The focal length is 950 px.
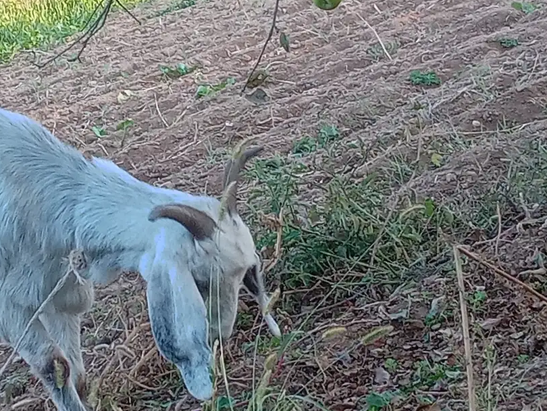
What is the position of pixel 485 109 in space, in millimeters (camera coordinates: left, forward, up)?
(-1211, 5481, 548)

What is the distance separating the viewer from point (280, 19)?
9947mm

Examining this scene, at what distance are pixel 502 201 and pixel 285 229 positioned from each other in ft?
3.22

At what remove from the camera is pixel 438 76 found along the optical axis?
6.59m

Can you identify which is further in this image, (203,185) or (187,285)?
(203,185)

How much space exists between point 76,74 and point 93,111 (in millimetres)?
1894

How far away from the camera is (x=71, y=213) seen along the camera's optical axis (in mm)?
3646

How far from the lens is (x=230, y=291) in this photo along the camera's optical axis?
3.33 m

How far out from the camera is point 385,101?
6344mm

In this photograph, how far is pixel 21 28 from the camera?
13.9m

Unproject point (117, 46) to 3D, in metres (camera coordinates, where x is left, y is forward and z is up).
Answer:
(1.79, 10.80, 1.82)

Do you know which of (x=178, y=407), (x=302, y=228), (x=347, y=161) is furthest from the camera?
(x=347, y=161)

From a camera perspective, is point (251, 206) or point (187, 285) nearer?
point (187, 285)

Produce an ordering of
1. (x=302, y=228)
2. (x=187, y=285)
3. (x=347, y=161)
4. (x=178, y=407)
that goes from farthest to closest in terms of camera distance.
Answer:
1. (x=347, y=161)
2. (x=302, y=228)
3. (x=178, y=407)
4. (x=187, y=285)

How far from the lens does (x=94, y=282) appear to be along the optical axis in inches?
145

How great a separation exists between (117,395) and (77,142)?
12.7 ft

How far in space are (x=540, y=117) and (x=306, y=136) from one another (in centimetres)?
152

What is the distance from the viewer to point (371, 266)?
4094 mm

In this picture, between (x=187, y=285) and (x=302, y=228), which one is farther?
(x=302, y=228)

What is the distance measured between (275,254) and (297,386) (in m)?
0.60

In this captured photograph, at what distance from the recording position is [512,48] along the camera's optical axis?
264 inches

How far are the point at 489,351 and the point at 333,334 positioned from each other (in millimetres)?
501

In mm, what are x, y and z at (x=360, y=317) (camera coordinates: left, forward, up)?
(-354, 3895, -452)
